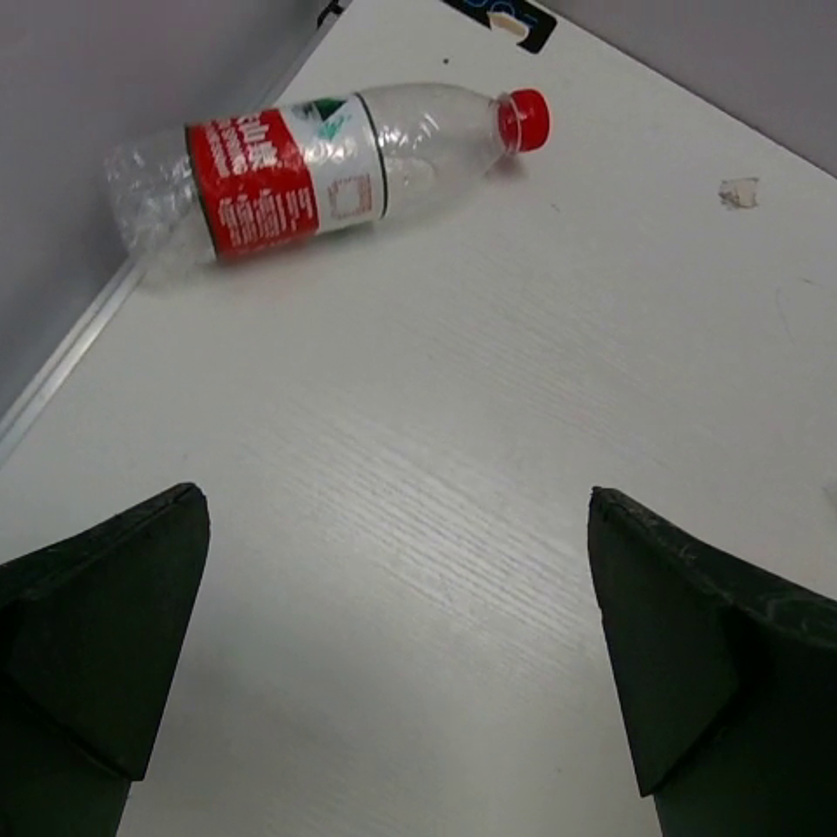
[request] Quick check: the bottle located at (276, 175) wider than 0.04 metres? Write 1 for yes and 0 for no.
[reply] 1
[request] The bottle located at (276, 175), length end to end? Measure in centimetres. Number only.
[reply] 22.5
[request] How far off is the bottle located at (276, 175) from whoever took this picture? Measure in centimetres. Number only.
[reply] 31.4
